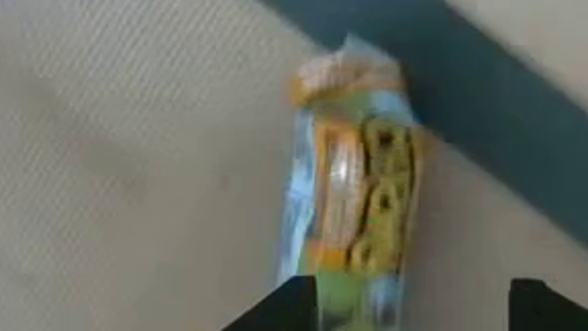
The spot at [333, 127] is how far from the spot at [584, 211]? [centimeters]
About 6.9 cm.

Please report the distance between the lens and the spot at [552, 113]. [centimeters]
About 15.3 cm.

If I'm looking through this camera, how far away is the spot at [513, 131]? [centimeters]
About 15.5 cm.

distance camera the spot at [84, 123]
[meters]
About 0.172 m.

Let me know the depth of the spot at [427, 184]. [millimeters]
About 160 mm.

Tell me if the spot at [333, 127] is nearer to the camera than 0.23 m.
Yes.

